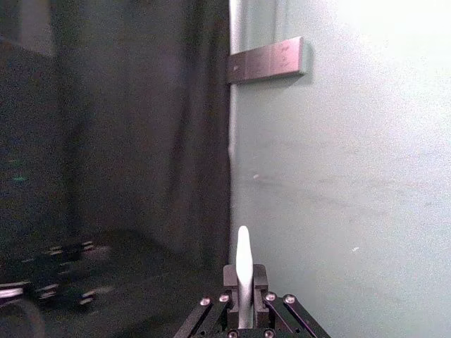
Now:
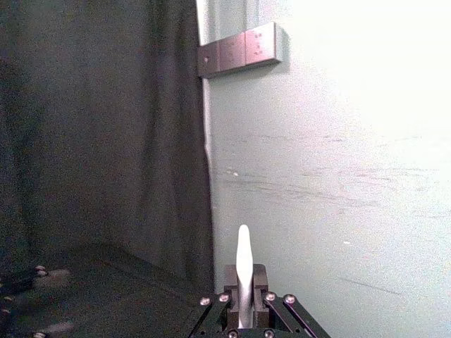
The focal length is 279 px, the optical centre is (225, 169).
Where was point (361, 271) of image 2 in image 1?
[367, 276]
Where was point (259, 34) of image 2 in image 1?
[286, 48]
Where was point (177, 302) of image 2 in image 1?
[196, 285]
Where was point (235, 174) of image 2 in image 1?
[255, 176]
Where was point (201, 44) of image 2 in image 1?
[232, 53]
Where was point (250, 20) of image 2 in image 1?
[279, 33]
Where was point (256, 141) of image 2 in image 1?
[277, 147]
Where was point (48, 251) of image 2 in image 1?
[85, 231]
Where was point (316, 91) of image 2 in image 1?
[336, 104]
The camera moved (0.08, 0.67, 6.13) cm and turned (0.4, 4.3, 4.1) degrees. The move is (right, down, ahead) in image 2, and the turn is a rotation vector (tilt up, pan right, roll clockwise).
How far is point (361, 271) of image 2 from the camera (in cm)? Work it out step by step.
In image 1: (367, 276)
Lens distortion: small
Corrected for the turn = (367, 276) rotated by (-0.4, -4.3, -4.1) degrees = (349, 265)
Disparity in x = 349 - 361 = -12 px
Pixels from centre = 349 - 225 = 124 px
Depth = (focal length * move right - pixels from centre * move ahead) / disparity = (279 * 0.08 - 124 * 6.13) / (-12) = (22.32 - 760.12) / (-12) = -737.8 / (-12) = 61.5 cm
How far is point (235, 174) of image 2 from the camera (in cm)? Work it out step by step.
In image 1: (255, 176)
Lens distortion: small
Corrected for the turn = (255, 176) rotated by (-0.4, -4.3, -4.1) degrees = (234, 177)
Disparity in y = 177 - 174 = 3 px, too small to triangulate
Estimated depth ~ 81.9 cm
